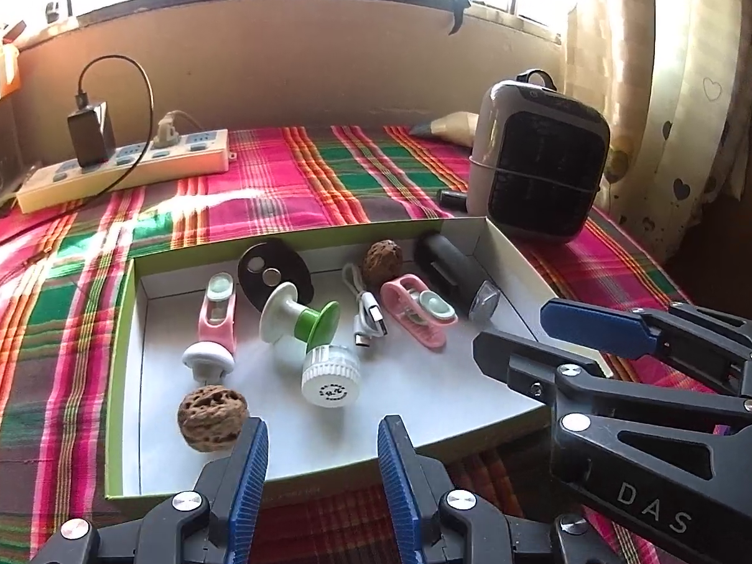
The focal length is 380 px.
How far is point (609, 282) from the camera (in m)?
0.267
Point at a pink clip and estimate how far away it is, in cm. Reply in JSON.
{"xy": [419, 309], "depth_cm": 20.4}
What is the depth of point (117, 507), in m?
0.113
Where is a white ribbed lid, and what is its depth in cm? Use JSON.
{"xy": [329, 382], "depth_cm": 16.7}
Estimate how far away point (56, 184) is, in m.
0.318
